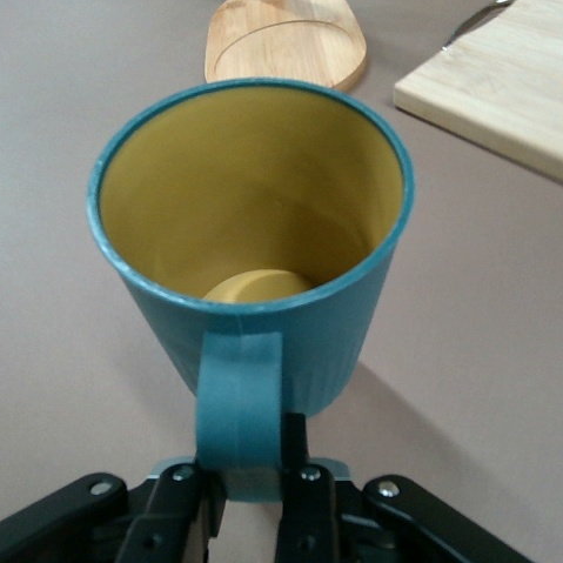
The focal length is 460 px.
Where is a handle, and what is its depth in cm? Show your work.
Location: (239, 395)
Edge pixels: (196, 417), (281, 417)
Size in pixels = 281 − 196 = 85 px
Actual size ≈ 1.8 cm
Depth = focal length × actual size / size in pixels = 460 × 1.8 / 85 = 9.7 cm
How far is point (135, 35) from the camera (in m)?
0.471
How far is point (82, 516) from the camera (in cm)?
10.1
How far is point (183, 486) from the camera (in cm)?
11.4
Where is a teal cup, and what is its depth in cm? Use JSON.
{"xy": [249, 201], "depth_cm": 16.8}
